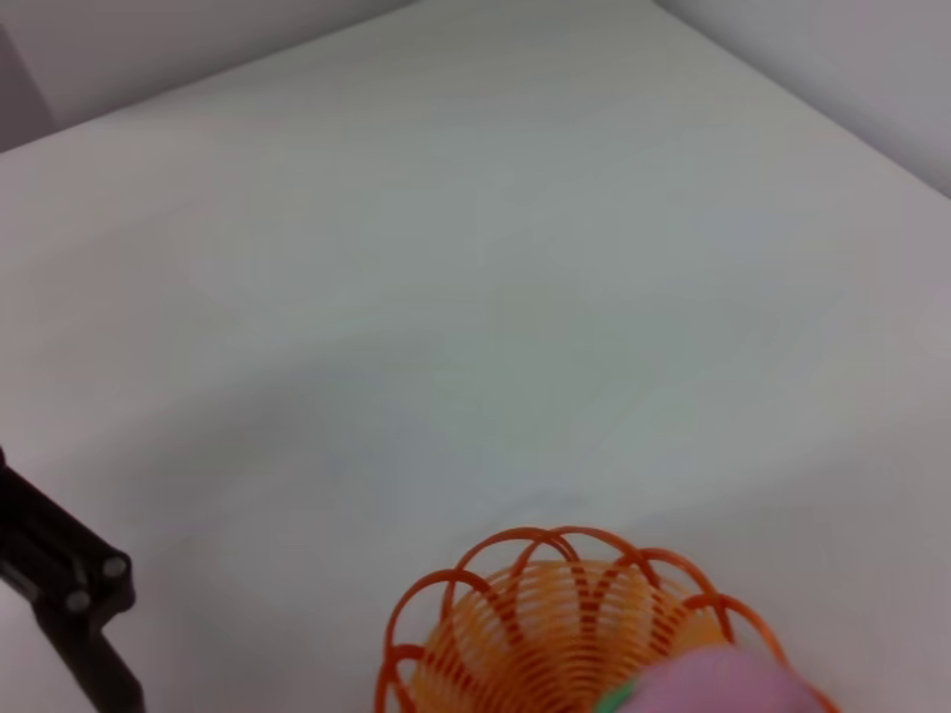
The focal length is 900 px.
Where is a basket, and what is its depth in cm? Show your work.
Position in the image: (550, 609)
Edge pixels: (391, 619), (761, 619)
Apparent size = 761 − 391 = 370 px
True size ≈ 12.6 cm
Depth = focal length × true size / apparent size = 900 × 12.6 / 370 = 30.6 cm
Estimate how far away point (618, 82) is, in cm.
55.2
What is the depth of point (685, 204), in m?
0.46
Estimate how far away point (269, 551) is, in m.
0.36
